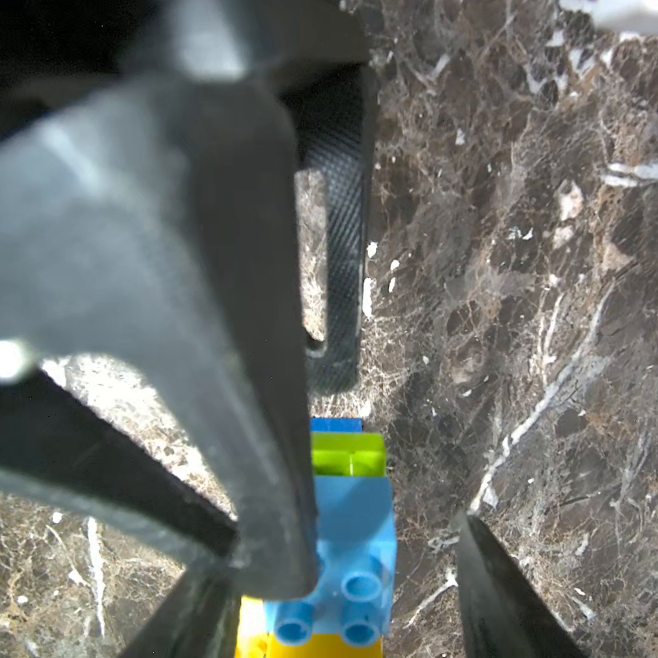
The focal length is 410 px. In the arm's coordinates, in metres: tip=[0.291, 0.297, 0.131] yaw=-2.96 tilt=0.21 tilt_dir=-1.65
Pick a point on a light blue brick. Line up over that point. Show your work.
Light blue brick: pixel (355, 500)
Going straight down, the gripper lands at: (346, 538)
Offset right in the image ≈ 0.003 m
Offset up in the image ≈ 0.004 m
Image right, in the arm's axes = (cos(yaw), sin(yaw)) = (cos(-2.96), sin(-2.96)) = (-0.984, -0.181)
Image up, in the arm's axes = (-sin(yaw), cos(yaw)) = (0.181, -0.984)
Move = offset right · image right + offset up · image up = 0.003 · (-0.984, -0.181) + 0.004 · (0.181, -0.984) = (-0.002, -0.004) m
Goal = tip + move = (0.291, 0.297) + (-0.002, -0.004) = (0.289, 0.293) m
Distance to move = √((-0.002)² + (-0.004)²) = 0.004 m
Lined up to begin with (within 0.02 m)? 0.004 < 0.02, so yes
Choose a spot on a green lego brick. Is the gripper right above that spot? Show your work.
Green lego brick: pixel (347, 455)
Going straight down, the gripper lands at: (346, 538)
Offset right in the image ≈ 0.001 m
Offset up in the image ≈ 0.008 m
Image right, in the arm's axes = (cos(yaw), sin(yaw)) = (cos(-2.96), sin(-2.96)) = (-0.984, -0.181)
Image up, in the arm's axes = (-sin(yaw), cos(yaw)) = (0.181, -0.984)
Move = offset right · image right + offset up · image up = 0.001 · (-0.984, -0.181) + 0.008 · (0.181, -0.984) = (0.000, -0.008) m
Goal = tip + move = (0.291, 0.297) + (0.000, -0.008) = (0.291, 0.289) m
Distance to move = √(0.000² + (-0.008)²) = 0.008 m
Lined up (within 0.02 m)? 0.008 < 0.02, so yes
